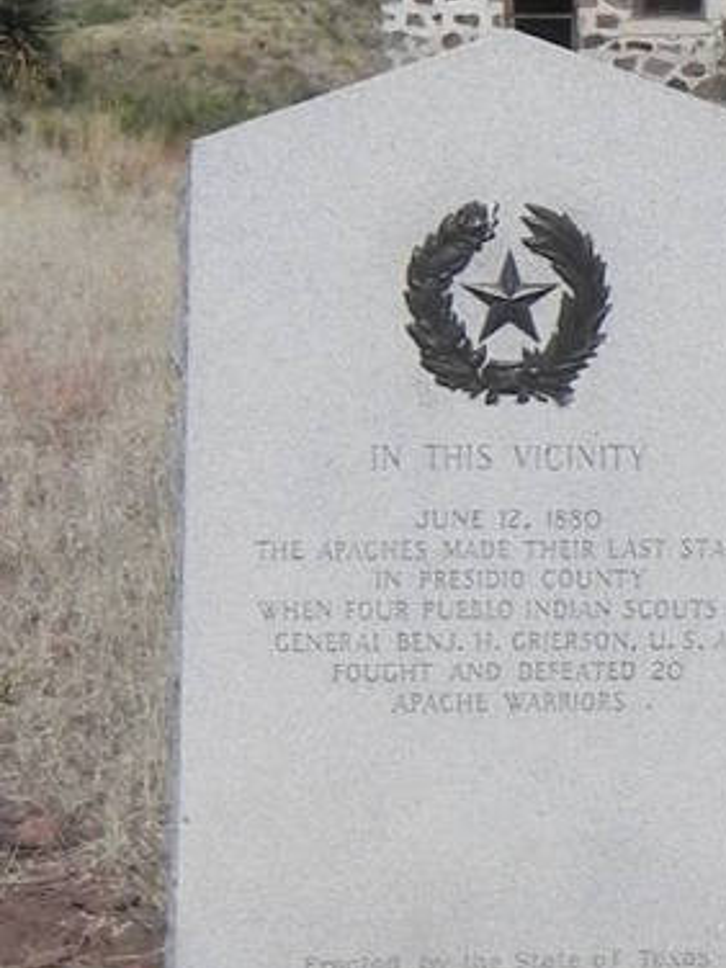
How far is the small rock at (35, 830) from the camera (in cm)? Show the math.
Edge pixels: (11, 833), (59, 833)
Physical size ≈ 10.1 cm
Apparent size = 59 − 11 = 48 px
Focal length ≈ 2210 px
Distance = focal length × physical size / apparent size = 2210 × 10.1 / 48 = 465.0 cm
